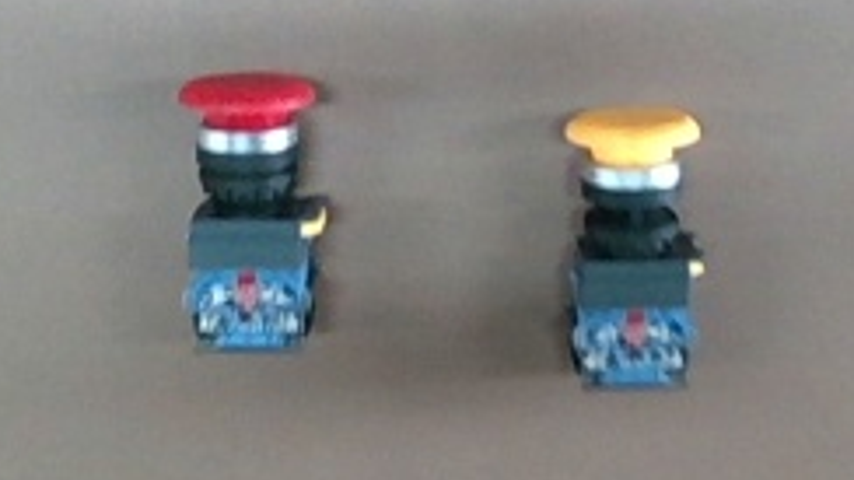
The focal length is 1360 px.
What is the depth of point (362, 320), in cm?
42.5
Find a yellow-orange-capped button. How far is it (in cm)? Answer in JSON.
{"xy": [624, 138], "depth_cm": 38.6}
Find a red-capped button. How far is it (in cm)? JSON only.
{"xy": [229, 96], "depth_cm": 37.9}
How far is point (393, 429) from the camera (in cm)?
43.4
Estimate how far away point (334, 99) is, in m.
0.409
